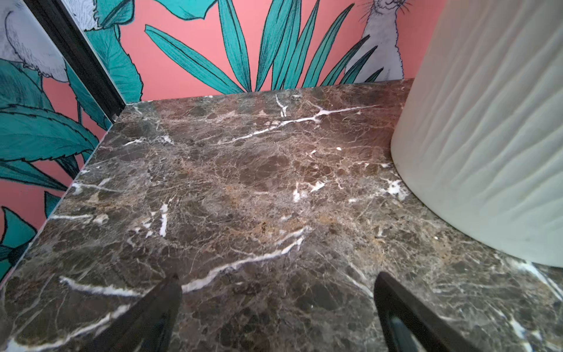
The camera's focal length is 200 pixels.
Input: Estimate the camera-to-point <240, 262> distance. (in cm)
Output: That's 18.6 cm.
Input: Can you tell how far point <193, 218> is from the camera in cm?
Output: That's 21.6 cm.
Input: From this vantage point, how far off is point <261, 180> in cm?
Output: About 24.8 cm.
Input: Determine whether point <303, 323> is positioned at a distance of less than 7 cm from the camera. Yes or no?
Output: no
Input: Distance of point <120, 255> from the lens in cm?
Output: It's roughly 19.4 cm from the lens.
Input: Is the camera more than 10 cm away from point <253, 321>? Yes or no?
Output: yes
